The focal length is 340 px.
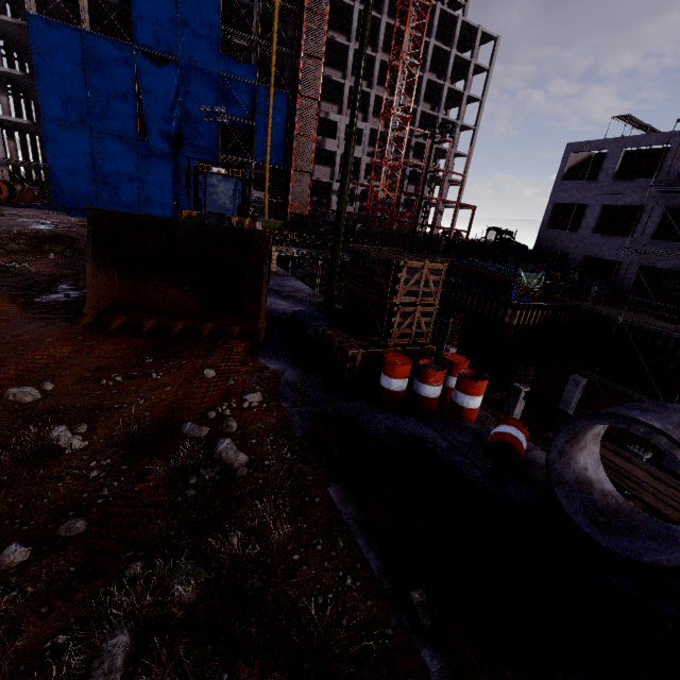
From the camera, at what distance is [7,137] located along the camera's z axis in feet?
117

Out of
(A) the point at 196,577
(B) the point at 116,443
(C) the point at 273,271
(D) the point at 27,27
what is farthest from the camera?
(D) the point at 27,27

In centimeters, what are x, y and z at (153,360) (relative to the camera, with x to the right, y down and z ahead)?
(-385, 43, 702)

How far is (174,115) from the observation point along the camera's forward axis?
36062 mm

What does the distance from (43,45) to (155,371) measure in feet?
141

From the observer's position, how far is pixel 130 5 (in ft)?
109

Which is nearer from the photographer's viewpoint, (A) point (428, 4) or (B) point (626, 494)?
(B) point (626, 494)

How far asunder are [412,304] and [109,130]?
42364 millimetres

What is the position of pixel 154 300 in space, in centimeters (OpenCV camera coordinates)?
(-457, -98, 838)

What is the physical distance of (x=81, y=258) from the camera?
1504 cm

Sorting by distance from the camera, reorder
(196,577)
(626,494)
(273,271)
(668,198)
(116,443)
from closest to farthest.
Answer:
1. (196,577)
2. (116,443)
3. (626,494)
4. (273,271)
5. (668,198)

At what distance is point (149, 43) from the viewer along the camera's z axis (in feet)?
110

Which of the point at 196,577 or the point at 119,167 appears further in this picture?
the point at 119,167

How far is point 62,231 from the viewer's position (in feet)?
70.8

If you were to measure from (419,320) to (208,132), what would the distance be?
41.8 m

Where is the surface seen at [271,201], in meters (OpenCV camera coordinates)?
(-9.22, -18.64, 45.72)

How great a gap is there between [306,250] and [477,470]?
91.5 feet

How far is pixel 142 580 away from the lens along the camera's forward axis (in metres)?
3.08

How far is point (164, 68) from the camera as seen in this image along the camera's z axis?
34562mm

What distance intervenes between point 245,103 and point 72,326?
4193cm

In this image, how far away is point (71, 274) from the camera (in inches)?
484

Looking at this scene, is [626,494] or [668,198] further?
[668,198]

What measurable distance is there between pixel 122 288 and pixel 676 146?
33.7 meters
